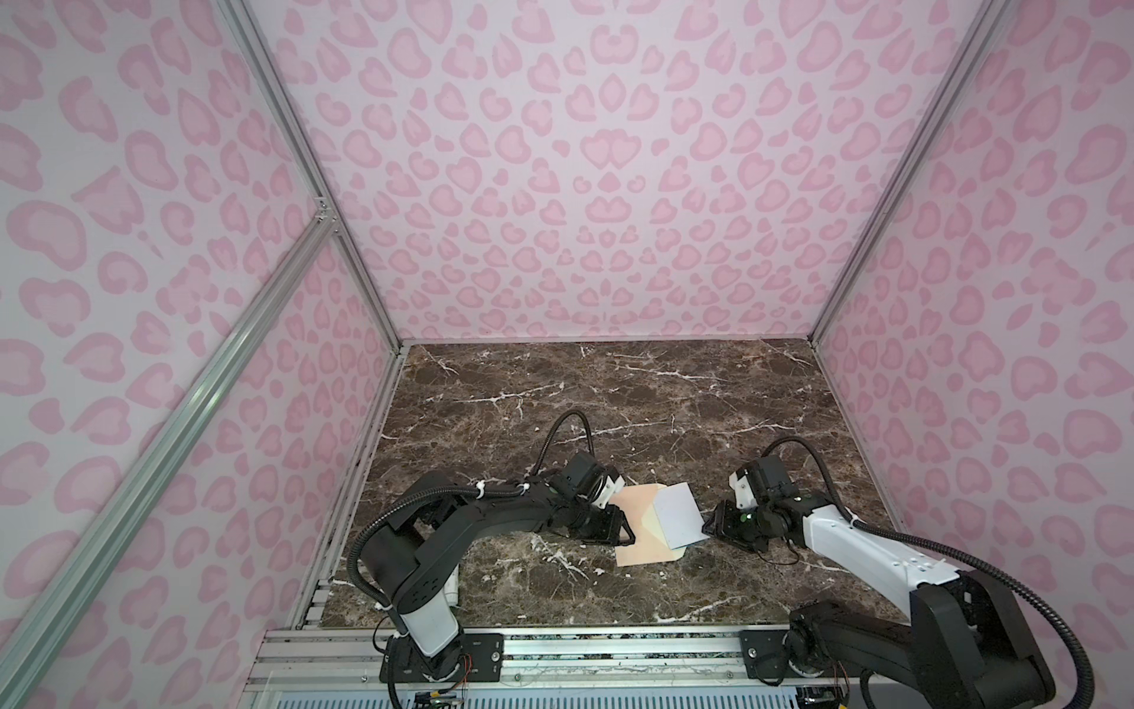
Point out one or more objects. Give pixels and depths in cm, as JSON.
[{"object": "aluminium frame diagonal bar", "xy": [269, 296], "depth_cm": 75.6}]
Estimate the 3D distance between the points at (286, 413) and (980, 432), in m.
1.270
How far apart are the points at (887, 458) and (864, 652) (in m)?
0.594
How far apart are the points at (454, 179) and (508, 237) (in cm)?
16.5
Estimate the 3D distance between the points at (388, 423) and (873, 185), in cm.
121.5
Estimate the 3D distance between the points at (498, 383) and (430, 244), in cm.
37.1
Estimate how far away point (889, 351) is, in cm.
100.4
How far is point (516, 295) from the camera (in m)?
1.157
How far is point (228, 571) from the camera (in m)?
0.711
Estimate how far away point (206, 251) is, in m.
0.673
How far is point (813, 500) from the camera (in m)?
0.642
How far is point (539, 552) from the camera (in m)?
0.866
